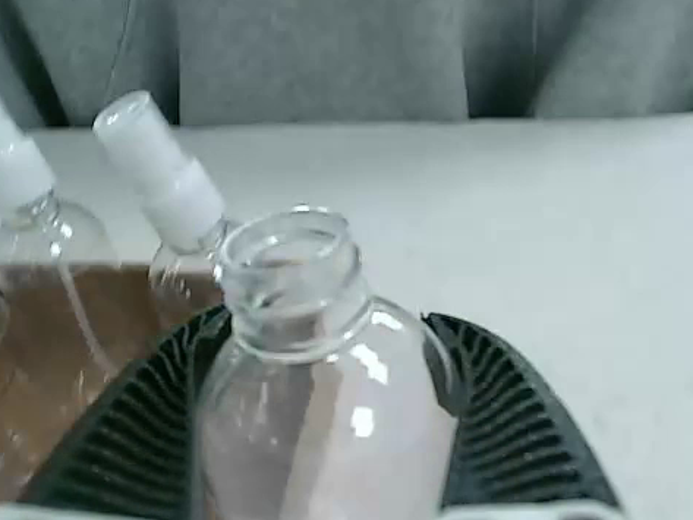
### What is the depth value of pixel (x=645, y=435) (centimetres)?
~27.8 cm

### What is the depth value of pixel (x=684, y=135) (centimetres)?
~43.6 cm

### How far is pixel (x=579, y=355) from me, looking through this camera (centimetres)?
~31.2 cm

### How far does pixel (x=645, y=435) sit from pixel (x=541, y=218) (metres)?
~0.148 m

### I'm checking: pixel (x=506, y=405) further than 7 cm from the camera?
Yes

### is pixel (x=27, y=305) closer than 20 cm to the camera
No

